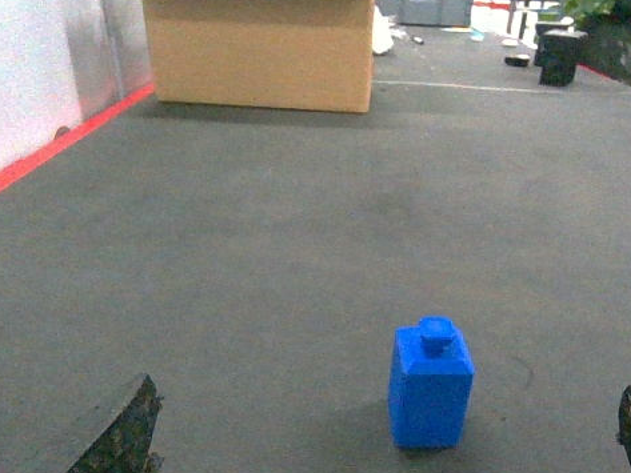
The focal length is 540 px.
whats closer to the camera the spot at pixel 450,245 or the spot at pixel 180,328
spot at pixel 180,328
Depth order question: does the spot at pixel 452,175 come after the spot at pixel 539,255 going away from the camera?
Yes.
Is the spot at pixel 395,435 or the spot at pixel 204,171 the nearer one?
spot at pixel 395,435
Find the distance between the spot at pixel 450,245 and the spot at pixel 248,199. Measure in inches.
11.0
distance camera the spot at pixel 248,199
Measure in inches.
29.2
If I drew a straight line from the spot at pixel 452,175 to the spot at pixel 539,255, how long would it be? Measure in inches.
10.5
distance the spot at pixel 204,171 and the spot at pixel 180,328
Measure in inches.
16.0
